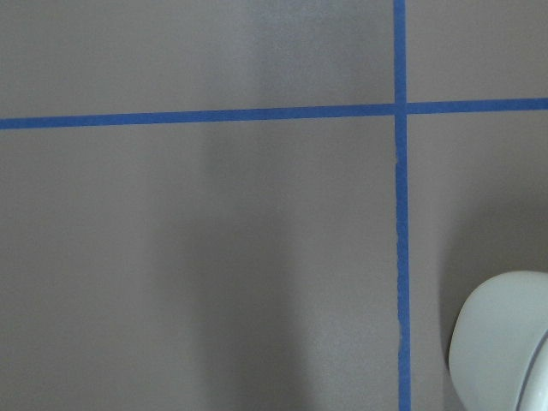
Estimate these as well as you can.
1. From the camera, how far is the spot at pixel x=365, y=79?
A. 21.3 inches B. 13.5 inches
B.
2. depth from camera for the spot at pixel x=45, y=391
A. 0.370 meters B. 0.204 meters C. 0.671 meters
A.
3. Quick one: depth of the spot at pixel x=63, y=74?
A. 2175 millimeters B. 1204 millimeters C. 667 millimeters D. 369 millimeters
D.
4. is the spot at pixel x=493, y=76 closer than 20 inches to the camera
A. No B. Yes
B.
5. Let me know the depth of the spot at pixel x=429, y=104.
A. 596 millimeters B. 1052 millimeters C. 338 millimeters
C.
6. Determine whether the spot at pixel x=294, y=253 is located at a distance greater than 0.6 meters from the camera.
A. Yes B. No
B.
